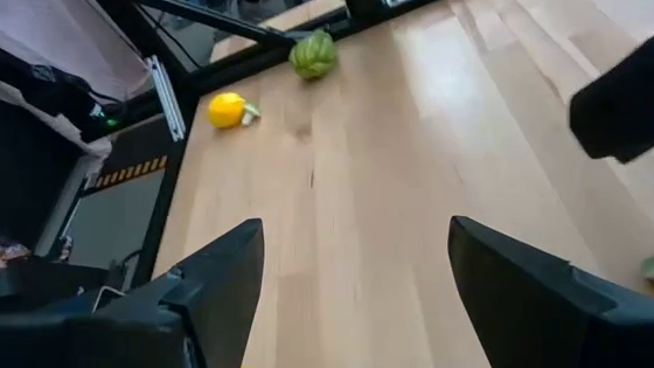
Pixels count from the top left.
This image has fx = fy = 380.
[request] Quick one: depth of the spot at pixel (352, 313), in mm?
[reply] about 354 millimetres
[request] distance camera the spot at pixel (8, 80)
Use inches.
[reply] about 26.4 inches
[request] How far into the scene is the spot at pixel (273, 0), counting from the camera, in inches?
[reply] about 92.6 inches
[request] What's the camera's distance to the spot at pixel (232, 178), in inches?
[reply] about 21.1 inches
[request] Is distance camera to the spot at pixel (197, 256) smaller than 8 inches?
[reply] yes
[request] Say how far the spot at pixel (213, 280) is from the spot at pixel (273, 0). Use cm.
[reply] about 258.4 centimetres
